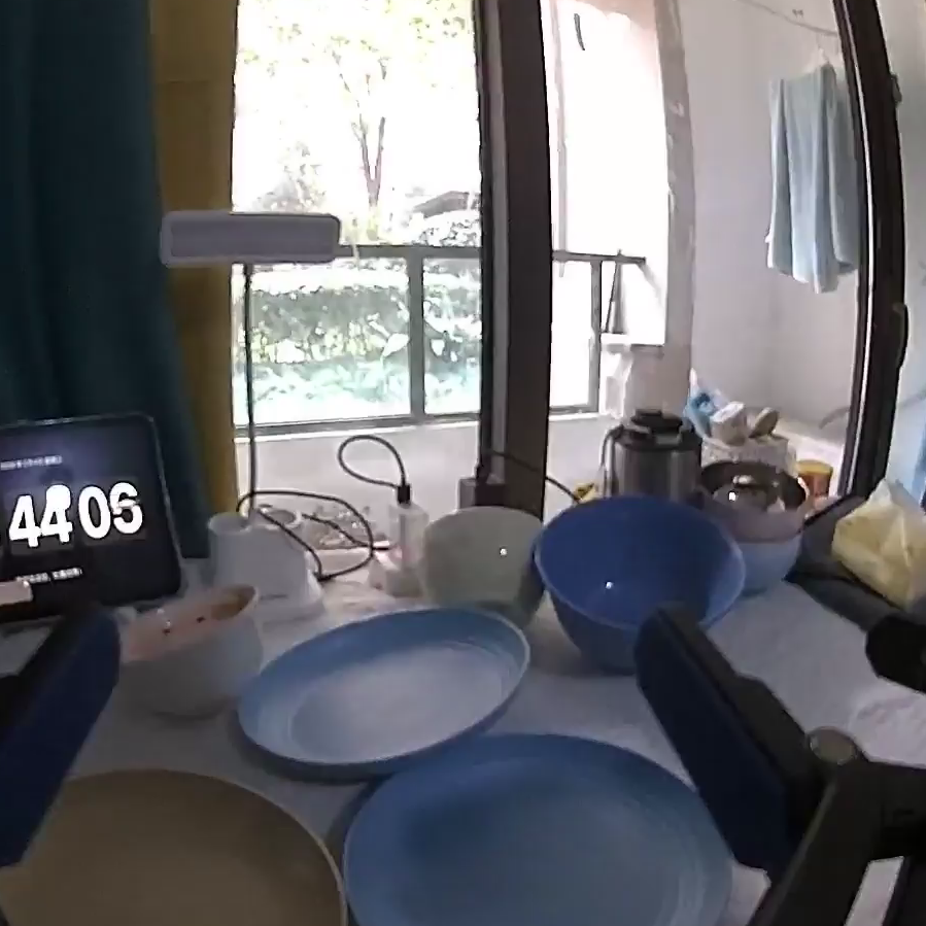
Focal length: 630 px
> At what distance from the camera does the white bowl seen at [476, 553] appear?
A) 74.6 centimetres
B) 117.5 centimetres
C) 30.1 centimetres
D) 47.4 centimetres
D
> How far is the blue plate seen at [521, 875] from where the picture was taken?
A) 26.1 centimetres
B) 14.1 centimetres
A
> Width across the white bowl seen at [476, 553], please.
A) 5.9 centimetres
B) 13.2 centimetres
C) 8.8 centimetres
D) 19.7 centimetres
C
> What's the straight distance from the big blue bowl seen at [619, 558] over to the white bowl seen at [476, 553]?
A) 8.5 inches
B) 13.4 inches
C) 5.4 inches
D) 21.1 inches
C
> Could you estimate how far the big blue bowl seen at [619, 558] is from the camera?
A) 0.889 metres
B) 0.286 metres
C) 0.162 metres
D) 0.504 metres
D
